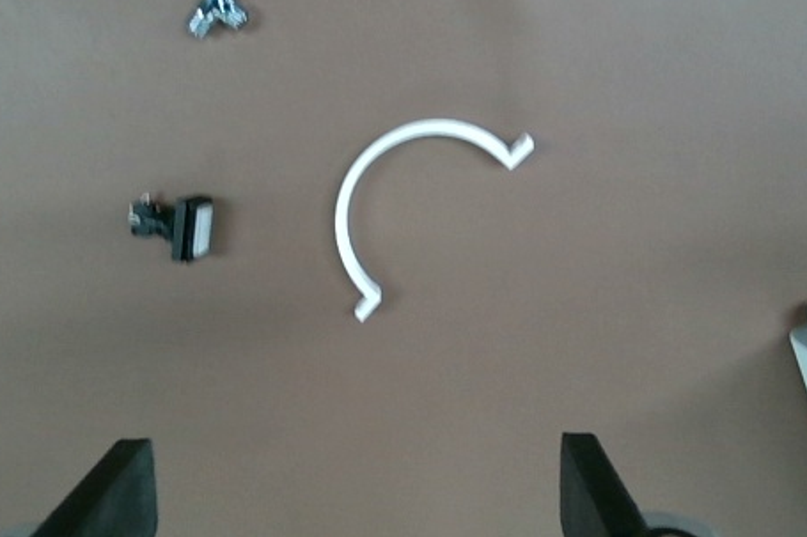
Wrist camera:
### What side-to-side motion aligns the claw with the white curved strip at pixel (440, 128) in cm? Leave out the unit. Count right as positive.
4

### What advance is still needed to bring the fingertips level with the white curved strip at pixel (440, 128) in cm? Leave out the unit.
39

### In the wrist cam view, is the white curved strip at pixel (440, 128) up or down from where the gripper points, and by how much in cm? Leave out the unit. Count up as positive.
8

